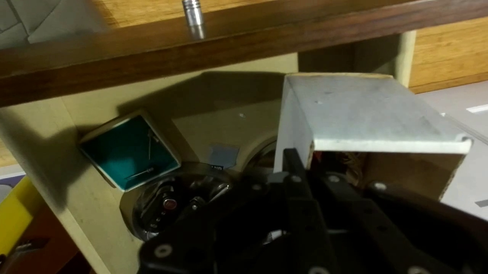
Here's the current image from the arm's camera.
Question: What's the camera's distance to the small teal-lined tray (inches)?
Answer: Roughly 11.0in

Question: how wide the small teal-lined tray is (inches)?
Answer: Roughly 3.0in

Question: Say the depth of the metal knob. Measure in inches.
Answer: Roughly 7.2in

